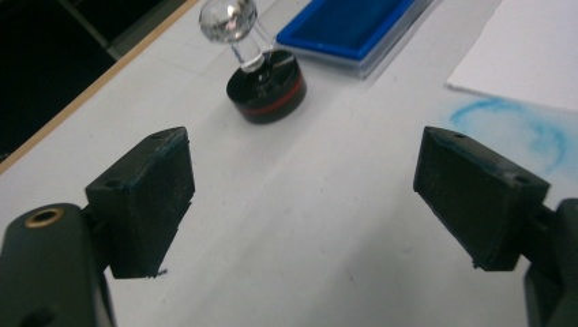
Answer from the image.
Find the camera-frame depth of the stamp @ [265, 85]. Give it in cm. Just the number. 19.0
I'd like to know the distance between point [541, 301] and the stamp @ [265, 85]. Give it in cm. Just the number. 16.6
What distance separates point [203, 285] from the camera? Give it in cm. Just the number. 15.1
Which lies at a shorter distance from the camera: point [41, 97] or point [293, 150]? point [293, 150]
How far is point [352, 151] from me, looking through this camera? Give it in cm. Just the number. 16.4
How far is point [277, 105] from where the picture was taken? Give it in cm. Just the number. 19.1
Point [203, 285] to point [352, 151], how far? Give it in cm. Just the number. 10.5
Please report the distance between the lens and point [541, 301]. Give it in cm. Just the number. 6.1
